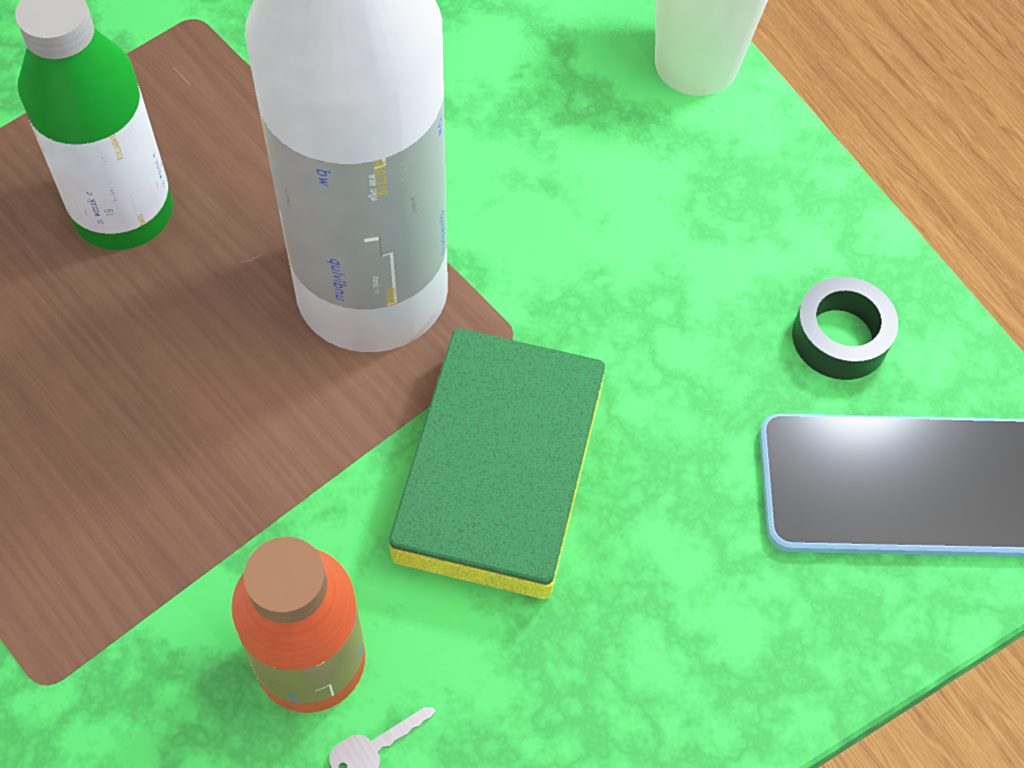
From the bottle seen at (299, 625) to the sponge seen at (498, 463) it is 0.138 meters.
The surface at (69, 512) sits 0.654 meters from the camera.
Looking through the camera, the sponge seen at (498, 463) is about 0.645 meters away.
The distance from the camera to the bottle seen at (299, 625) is 0.542 meters.
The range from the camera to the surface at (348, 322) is 0.676 meters.
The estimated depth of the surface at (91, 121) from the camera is 0.637 meters.
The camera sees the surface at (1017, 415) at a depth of 0.693 meters.
